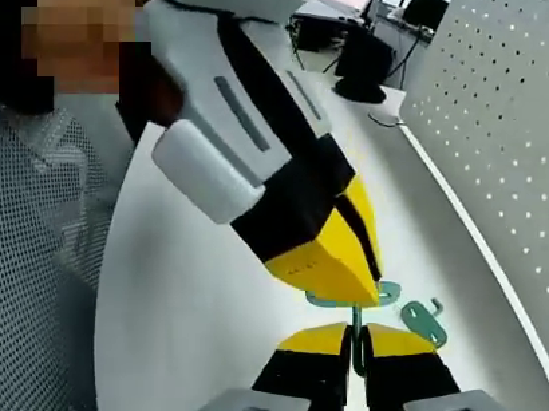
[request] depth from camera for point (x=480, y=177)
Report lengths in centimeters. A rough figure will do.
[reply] 26 centimeters
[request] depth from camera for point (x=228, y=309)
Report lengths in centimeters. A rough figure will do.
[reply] 18 centimeters
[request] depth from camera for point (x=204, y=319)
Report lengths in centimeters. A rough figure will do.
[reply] 18 centimeters
